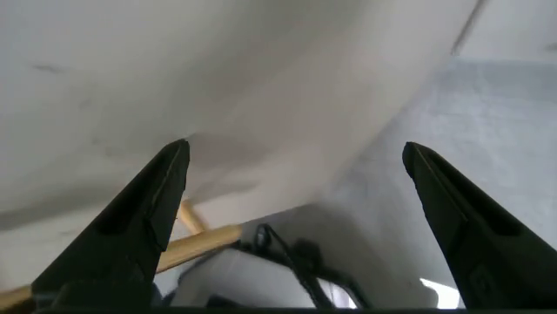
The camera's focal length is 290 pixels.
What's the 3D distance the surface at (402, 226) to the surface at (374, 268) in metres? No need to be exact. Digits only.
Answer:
0.12
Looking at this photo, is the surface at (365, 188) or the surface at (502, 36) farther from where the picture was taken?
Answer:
surface at (365, 188)
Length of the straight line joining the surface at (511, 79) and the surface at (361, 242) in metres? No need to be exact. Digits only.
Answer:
0.46
